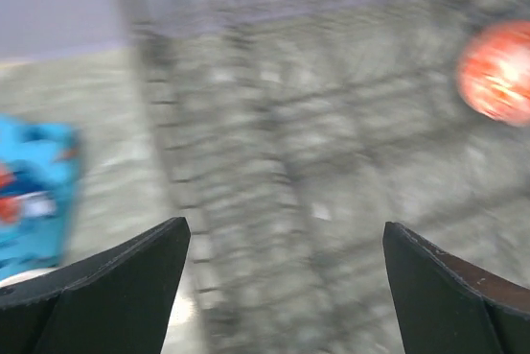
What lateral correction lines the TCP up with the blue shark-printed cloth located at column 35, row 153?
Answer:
27.1cm left
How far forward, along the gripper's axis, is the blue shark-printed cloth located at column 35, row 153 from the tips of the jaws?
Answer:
~18.5cm
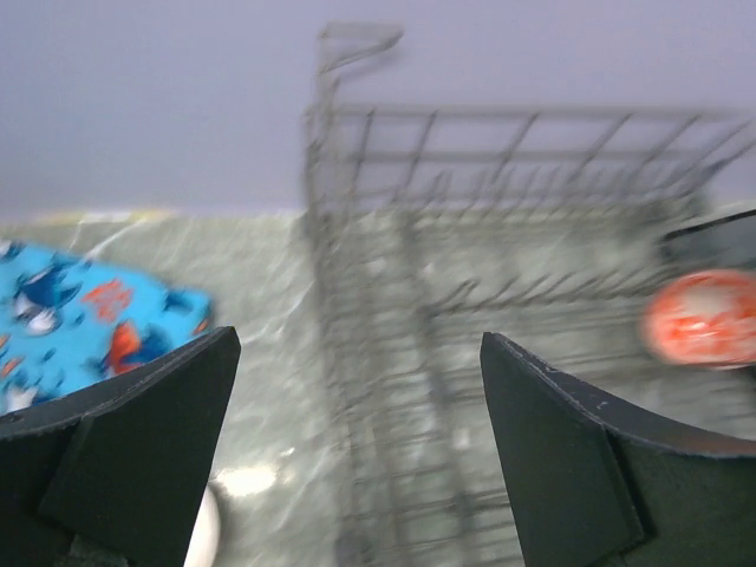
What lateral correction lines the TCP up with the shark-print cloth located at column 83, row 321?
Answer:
26.7cm left
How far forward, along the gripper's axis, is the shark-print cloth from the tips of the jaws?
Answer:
~15.9cm
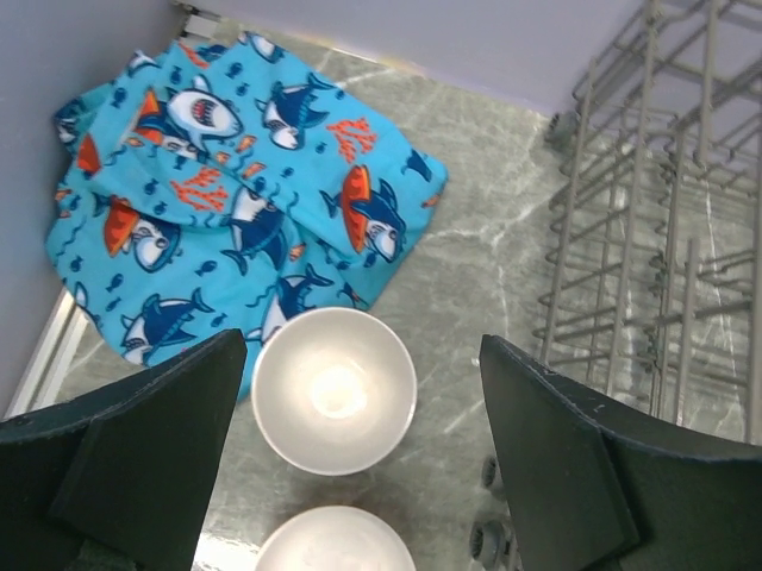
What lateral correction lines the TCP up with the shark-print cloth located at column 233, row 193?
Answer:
11.5cm left
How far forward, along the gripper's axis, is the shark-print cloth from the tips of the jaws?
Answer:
~21.8cm
